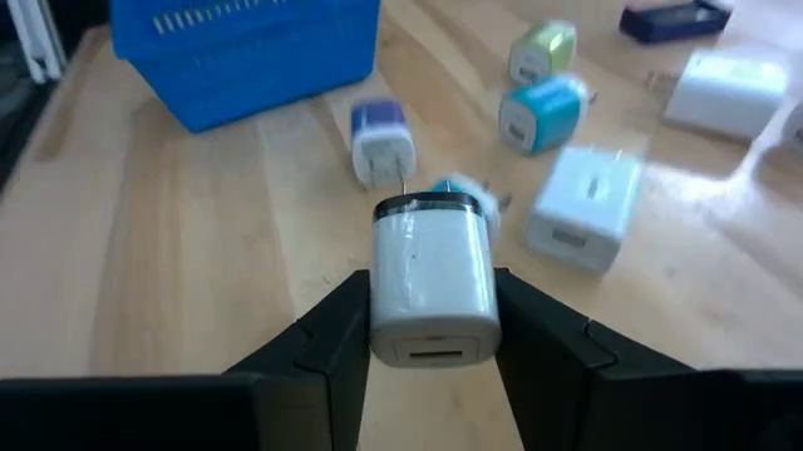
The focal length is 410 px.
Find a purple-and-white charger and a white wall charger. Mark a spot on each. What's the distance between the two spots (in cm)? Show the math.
Purple-and-white charger: pixel (378, 138), depth ≈ 18.7 cm
White wall charger: pixel (432, 278), depth ≈ 9.0 cm
Offset in the image plane ≈ 5.4 cm
Depth offset = 18.7 - 9.0 = 9.7 cm
Distance = sqrt(offset in the image plane^2 + depth offset^2) = sqrt(5.4^2 + 9.7^2) = 11.1 cm
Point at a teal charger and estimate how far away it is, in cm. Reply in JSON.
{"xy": [543, 112], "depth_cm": 19.6}
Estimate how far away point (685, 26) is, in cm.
28.6
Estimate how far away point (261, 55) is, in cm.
23.2
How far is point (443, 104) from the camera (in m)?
0.255
